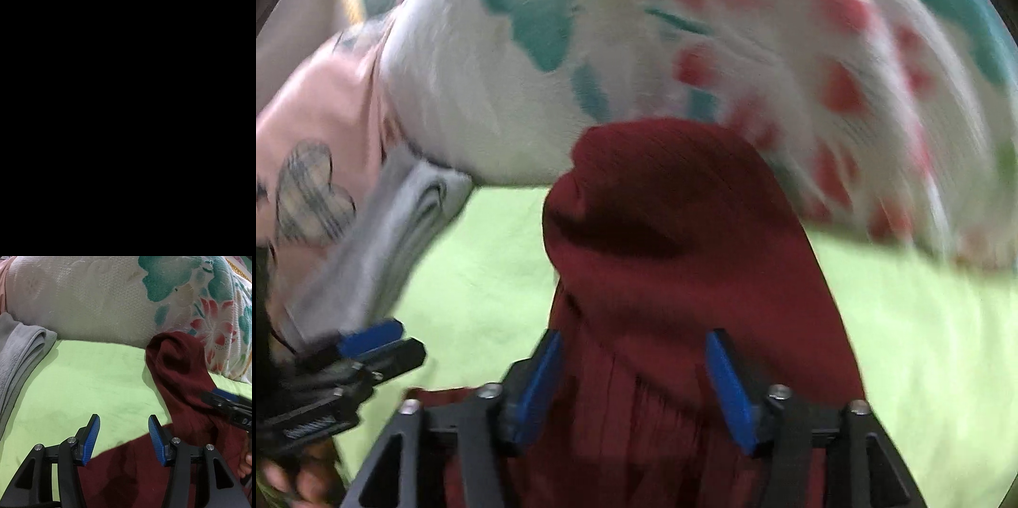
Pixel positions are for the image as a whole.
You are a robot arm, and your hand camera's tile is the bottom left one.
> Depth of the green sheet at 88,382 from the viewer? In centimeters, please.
21.0 centimeters
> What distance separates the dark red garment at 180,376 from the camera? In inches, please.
8.2 inches
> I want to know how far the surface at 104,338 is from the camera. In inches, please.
10.6 inches
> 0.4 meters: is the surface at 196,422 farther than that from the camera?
no
